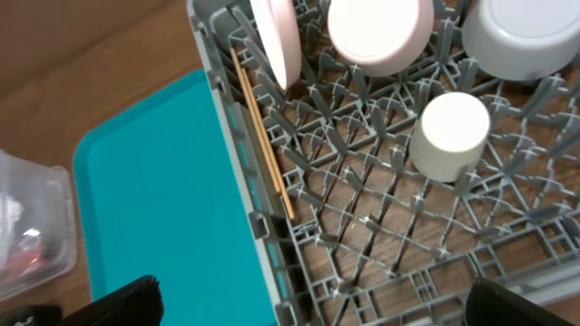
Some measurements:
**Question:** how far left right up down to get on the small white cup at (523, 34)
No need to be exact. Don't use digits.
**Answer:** right by twenty centimetres / up by seven centimetres

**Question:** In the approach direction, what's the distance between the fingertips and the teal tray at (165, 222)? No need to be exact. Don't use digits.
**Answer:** thirty-three centimetres

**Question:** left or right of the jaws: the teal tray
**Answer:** left

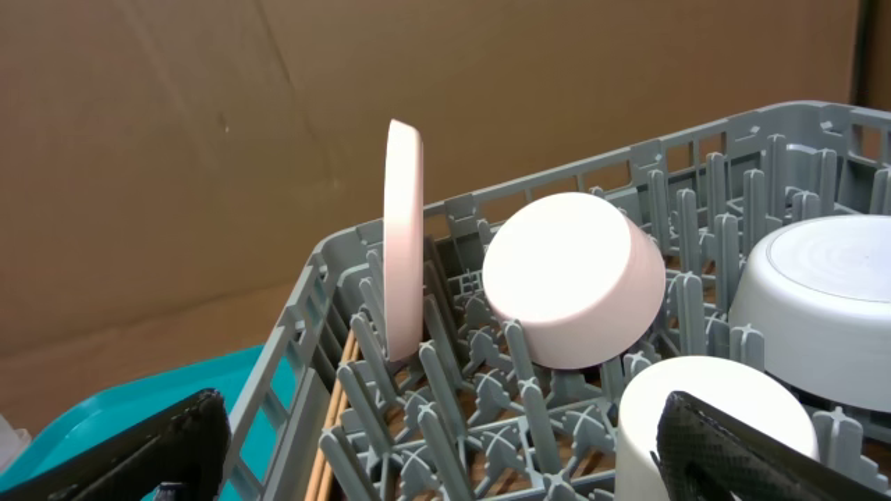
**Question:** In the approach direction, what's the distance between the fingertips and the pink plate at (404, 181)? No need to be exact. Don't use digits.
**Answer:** nineteen centimetres

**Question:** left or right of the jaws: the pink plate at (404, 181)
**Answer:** left

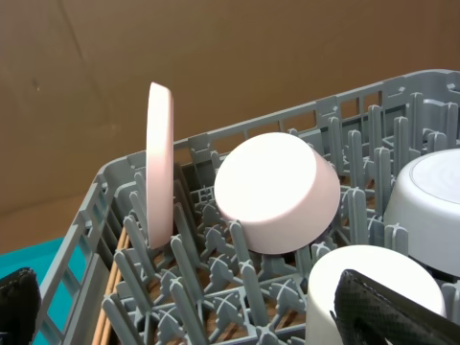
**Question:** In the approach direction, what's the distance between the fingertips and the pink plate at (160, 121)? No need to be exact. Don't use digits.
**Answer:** nineteen centimetres

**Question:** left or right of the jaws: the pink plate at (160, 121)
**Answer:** left

